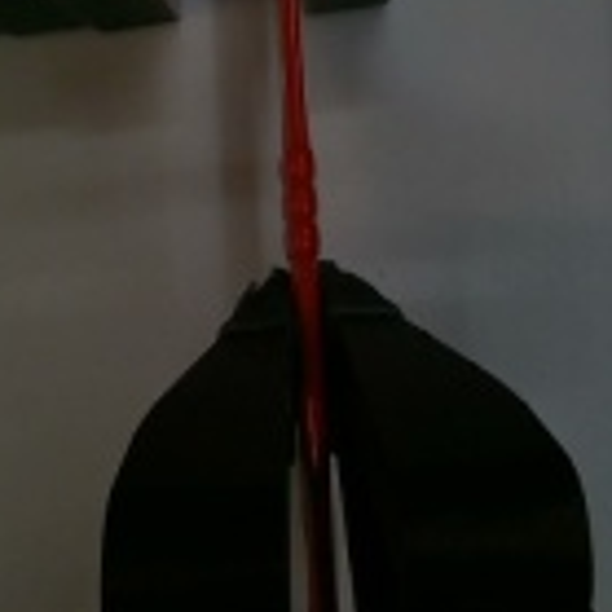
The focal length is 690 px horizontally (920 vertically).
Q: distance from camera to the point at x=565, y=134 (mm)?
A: 189
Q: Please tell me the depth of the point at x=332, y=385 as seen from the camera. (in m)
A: 0.112
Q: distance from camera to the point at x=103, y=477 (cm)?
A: 19.4
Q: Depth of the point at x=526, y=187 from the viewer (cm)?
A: 19.0
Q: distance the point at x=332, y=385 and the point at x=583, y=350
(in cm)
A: 10.9
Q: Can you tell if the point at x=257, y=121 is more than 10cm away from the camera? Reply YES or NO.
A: YES
